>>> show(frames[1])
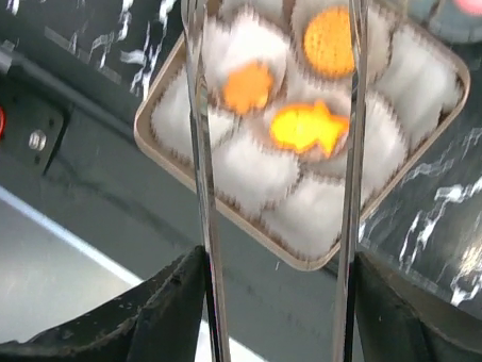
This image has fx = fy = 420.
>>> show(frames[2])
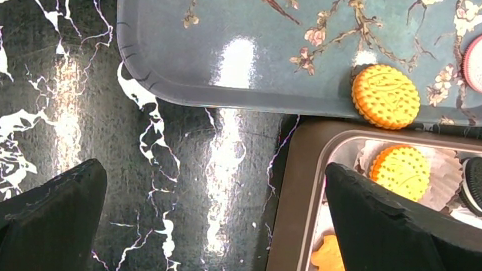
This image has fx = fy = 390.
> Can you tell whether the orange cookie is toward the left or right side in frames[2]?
right
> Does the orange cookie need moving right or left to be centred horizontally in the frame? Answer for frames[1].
left
